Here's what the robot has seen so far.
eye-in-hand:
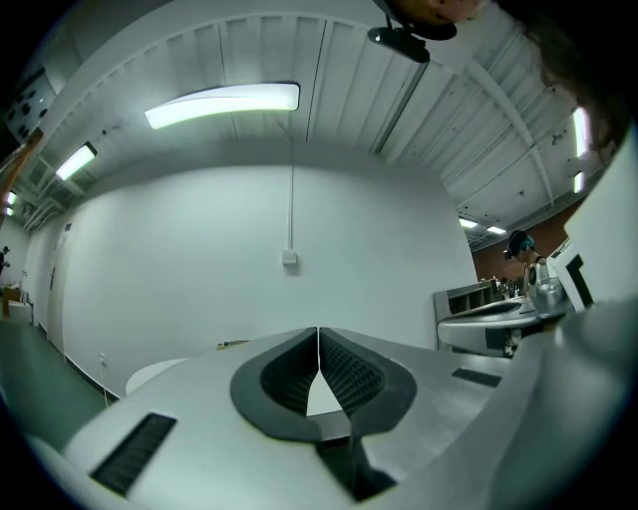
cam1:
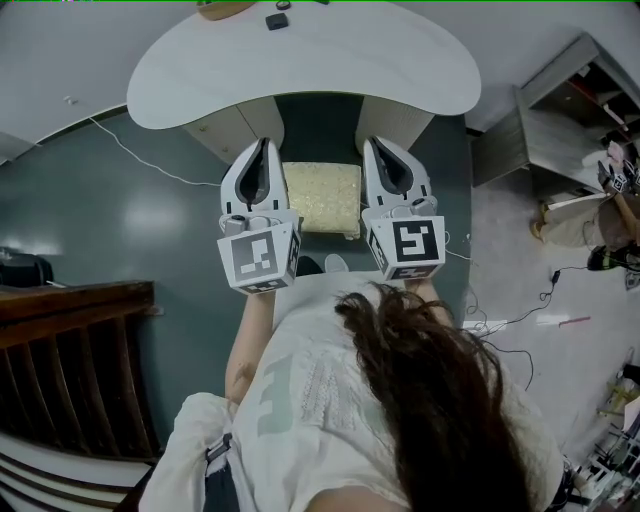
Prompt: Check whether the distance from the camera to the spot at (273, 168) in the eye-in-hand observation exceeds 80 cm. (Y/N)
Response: Y

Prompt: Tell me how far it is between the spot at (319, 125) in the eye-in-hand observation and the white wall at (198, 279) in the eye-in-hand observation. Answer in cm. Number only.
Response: 168.5

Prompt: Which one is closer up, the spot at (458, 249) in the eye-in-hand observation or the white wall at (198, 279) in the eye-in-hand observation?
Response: white wall at (198, 279) in the eye-in-hand observation

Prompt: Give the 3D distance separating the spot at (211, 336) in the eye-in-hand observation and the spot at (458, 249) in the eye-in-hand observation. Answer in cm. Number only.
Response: 209.3

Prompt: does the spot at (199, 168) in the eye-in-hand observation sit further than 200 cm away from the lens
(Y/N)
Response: N

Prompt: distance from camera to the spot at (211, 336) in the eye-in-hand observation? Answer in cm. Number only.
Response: 68.7

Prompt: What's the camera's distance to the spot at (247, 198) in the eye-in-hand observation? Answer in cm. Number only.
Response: 93.9

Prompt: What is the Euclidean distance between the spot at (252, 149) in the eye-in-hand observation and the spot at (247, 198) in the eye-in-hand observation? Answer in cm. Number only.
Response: 53.4

